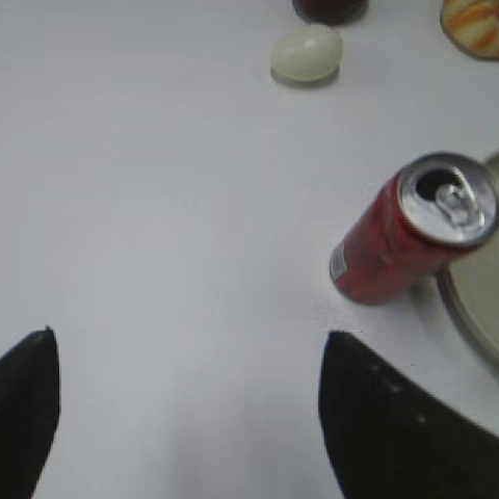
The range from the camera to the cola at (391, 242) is 27.2 cm.
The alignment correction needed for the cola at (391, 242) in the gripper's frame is 11.0 cm to the right and 3.0 cm down.
